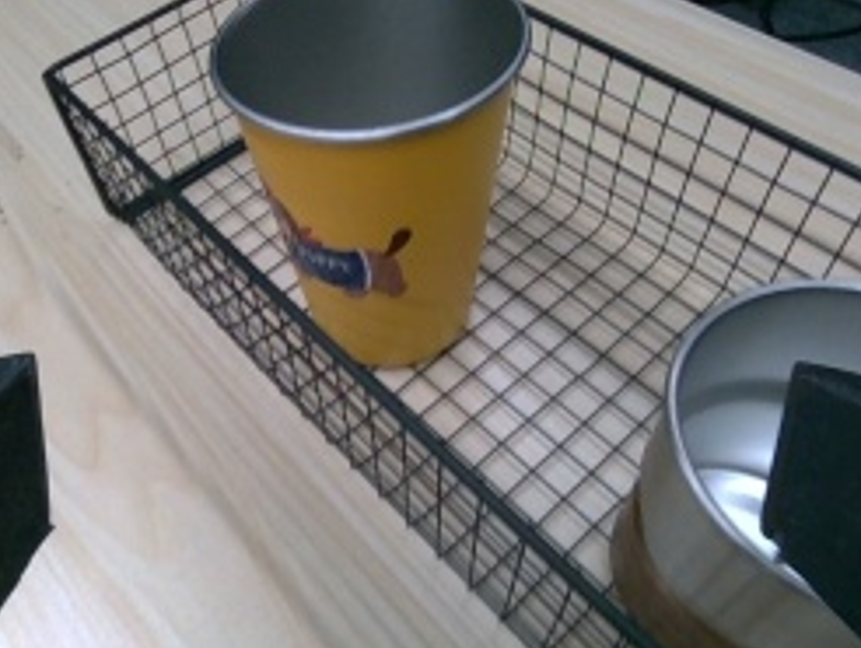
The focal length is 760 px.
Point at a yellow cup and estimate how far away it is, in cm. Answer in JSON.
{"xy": [369, 57], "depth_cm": 24.7}
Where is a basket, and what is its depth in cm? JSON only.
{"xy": [635, 239], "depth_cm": 30.0}
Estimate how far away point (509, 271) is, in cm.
29.7
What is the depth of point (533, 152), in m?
0.333
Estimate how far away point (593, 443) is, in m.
0.250
